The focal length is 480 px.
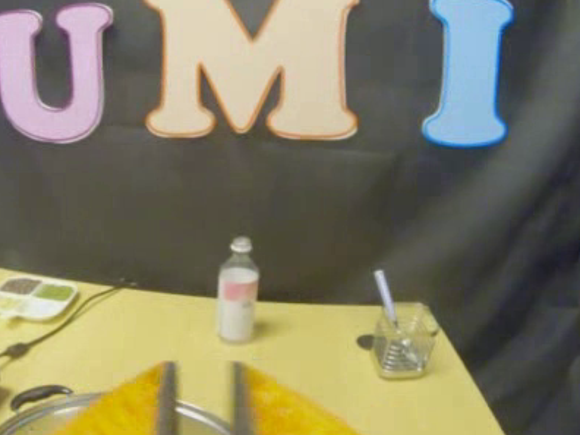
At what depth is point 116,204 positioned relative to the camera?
84.3cm

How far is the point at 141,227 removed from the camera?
85.6 centimetres

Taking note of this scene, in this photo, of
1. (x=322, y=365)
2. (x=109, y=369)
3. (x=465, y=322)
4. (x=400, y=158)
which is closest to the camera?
(x=109, y=369)

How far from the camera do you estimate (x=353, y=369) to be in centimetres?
68.4

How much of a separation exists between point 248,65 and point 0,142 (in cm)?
54.1

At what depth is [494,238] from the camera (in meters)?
0.83

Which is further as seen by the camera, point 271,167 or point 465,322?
point 465,322

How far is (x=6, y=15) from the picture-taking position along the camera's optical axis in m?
0.72

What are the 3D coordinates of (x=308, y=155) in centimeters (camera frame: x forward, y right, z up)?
(79.4, 3.3, 11.8)

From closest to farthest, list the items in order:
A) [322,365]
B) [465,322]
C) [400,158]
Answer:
[322,365], [400,158], [465,322]

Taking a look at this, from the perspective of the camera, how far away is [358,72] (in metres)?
0.74

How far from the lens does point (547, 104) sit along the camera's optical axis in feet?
2.43

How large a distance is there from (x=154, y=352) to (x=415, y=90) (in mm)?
642

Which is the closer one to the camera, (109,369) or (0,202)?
(109,369)

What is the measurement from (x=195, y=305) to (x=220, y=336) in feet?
0.39

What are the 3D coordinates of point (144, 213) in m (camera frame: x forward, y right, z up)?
(0.846, -0.272, 0.007)

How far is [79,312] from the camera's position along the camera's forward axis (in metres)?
0.76

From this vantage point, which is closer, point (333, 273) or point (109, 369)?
point (109, 369)

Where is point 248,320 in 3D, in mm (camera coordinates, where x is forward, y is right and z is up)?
(729, -62, -186)

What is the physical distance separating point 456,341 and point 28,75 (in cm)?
106.0

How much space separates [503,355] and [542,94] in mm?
612

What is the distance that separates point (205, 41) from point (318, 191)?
0.35 m

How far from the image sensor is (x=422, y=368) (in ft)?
2.15
